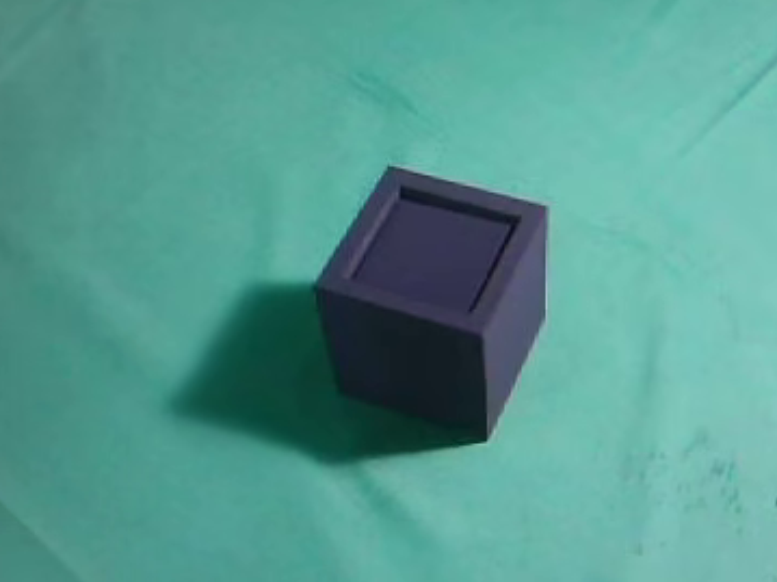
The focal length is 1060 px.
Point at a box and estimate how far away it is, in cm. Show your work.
Pixel: (412, 358)
Opposite edges: (392, 409), (471, 187)
Apparent size = √((471 - 392)² + (409 - 187)²) = 236 px
Physical size ≈ 11.2 cm
Distance = focal length · physical size / apparent size = 1060 · 11.2 / 236 = 50.3 cm
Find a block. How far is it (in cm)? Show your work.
Pixel: (433, 254)
Opposite edges: (395, 406), (468, 187)
Apparent size = √((468 - 395)² + (406 - 187)²) = 231 px
Physical size ≈ 10.9 cm
Distance = focal length · physical size / apparent size = 1060 · 10.9 / 231 = 50.0 cm
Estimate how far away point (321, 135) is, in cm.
64.4
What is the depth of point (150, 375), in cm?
53.9
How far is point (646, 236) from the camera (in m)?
0.580
